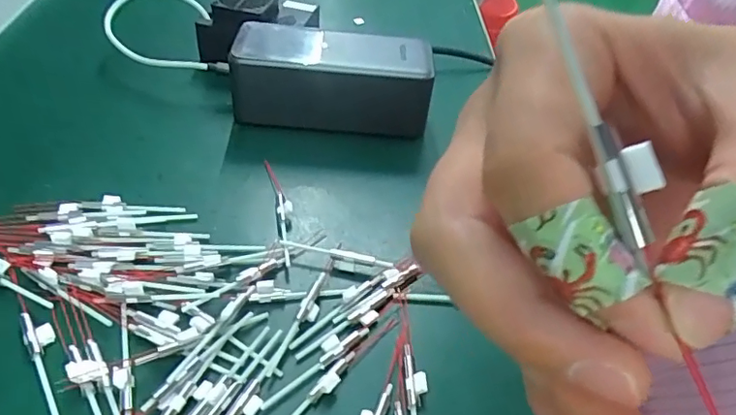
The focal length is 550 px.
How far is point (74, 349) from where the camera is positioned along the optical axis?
0.237 metres

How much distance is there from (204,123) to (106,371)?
0.191 metres

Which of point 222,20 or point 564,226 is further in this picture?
point 222,20

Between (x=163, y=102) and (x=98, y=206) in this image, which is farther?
(x=163, y=102)

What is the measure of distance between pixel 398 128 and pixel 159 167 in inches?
6.04

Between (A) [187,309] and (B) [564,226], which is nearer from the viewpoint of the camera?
(B) [564,226]

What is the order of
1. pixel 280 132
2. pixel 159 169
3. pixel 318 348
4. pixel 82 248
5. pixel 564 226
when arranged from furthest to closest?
1. pixel 280 132
2. pixel 159 169
3. pixel 82 248
4. pixel 318 348
5. pixel 564 226

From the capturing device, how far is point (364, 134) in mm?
370

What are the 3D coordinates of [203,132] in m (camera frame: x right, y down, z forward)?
(-0.109, -0.050, 0.365)

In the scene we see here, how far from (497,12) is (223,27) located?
91.5 cm

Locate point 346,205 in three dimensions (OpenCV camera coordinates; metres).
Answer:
(-0.013, -0.001, 0.327)

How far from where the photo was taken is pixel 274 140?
36.4 cm

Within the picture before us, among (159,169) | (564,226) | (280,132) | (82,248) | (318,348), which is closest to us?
(564,226)

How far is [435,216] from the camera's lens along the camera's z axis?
0.116 m

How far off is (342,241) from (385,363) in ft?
0.254

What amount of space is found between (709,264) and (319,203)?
0.251 metres

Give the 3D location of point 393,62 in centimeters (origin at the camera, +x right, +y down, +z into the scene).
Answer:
(1.6, -9.2, 34.9)

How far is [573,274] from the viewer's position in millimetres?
95

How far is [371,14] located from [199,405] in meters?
0.871

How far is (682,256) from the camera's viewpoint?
0.300 feet

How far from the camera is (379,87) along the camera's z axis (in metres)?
0.345

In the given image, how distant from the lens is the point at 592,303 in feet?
0.312

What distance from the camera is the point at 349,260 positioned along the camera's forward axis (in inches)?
11.12
